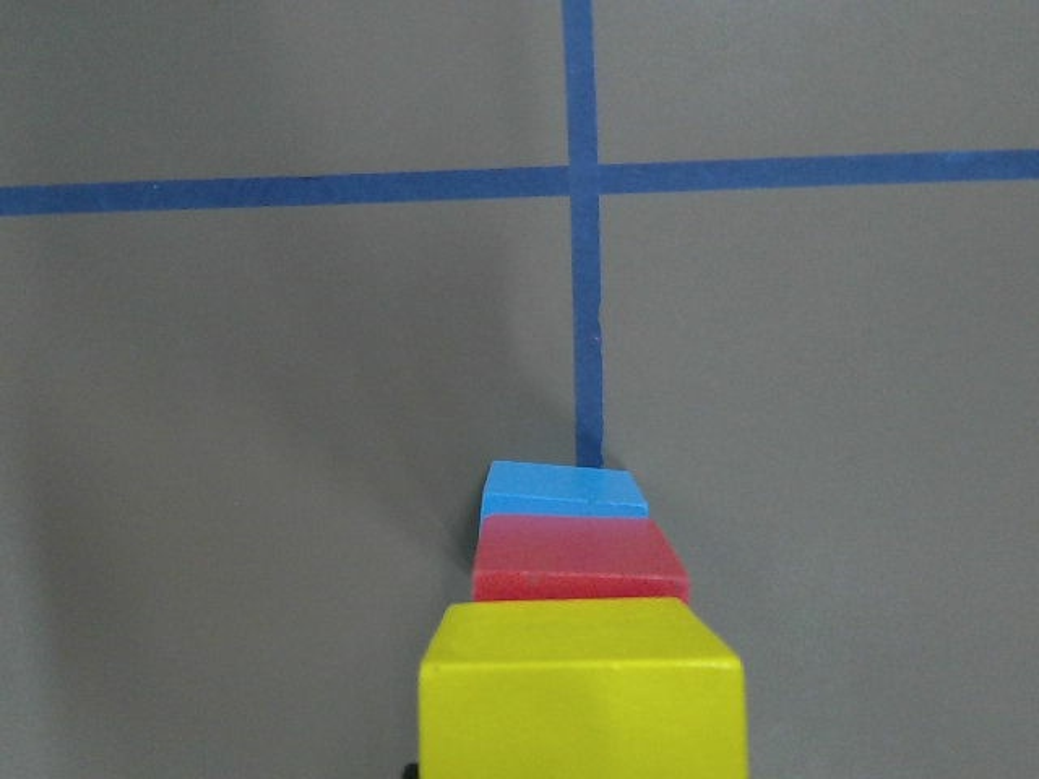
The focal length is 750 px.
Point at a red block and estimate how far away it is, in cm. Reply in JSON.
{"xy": [531, 559], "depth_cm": 17.9}
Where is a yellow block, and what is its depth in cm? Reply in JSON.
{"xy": [607, 688], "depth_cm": 12.3}
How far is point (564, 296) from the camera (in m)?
0.260
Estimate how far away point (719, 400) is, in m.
0.263
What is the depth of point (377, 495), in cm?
26.8
